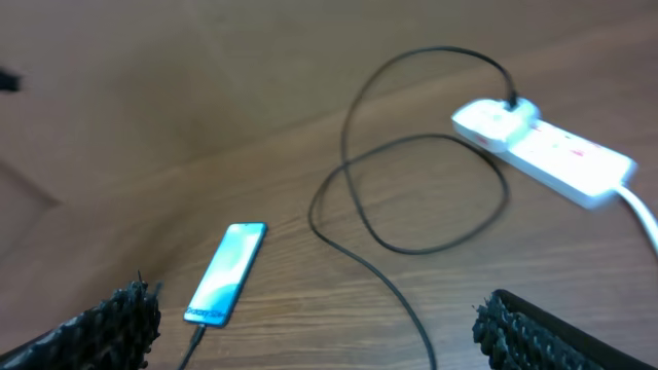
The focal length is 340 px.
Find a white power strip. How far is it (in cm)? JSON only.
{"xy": [581, 169], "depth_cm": 33.8}
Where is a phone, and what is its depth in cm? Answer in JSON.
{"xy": [213, 302], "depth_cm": 44.1}
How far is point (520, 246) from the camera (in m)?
0.34
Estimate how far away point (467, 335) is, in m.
0.30
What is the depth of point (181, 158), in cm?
78.3
